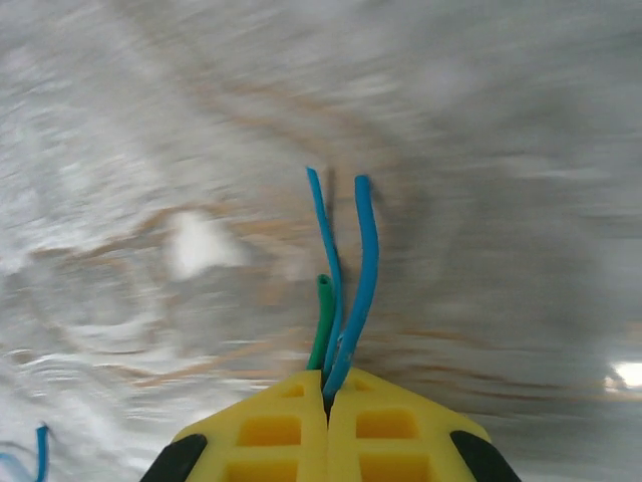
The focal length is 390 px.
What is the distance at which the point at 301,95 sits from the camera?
0.083m

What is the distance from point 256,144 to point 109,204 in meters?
0.050

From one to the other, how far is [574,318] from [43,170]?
0.142 meters

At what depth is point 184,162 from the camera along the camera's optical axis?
97mm

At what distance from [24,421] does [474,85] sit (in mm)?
187

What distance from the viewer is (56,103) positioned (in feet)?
0.356

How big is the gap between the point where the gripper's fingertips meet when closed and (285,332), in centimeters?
1.7

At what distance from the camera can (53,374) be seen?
135 mm

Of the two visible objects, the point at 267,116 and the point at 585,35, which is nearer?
the point at 585,35

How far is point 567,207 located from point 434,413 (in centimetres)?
4.4

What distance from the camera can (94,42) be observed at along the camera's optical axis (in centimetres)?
9.9

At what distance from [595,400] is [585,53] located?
0.209 ft

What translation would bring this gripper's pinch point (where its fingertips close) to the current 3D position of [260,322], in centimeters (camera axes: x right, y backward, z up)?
(-1.7, -0.6, 1.5)

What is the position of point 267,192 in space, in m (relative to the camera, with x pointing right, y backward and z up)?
(-0.013, -0.091, 0.011)

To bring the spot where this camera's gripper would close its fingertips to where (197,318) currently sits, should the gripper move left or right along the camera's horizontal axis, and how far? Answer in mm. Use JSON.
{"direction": "left", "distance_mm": 35}

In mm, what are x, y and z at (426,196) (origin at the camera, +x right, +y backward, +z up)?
(21, -79, 9)

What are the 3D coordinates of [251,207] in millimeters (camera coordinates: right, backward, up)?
(-17, -93, 8)

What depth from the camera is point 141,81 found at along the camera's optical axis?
97 millimetres

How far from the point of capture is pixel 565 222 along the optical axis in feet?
0.233

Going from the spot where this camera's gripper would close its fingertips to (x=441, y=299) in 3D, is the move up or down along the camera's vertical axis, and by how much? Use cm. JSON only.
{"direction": "up", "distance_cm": 2.3}

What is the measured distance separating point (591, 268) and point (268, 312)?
69 mm

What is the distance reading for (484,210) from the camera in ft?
0.248

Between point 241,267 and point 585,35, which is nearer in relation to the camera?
point 585,35

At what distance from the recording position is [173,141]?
0.319ft

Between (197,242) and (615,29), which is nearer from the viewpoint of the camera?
(615,29)
